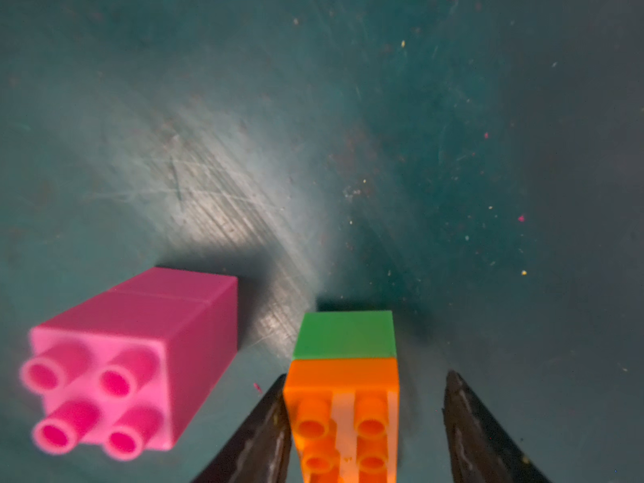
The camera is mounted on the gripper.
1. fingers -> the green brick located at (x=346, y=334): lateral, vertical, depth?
0.2 inches left / 0.9 inches up / 0.1 inches forward.
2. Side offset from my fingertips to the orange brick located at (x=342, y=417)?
0.2 inches left.
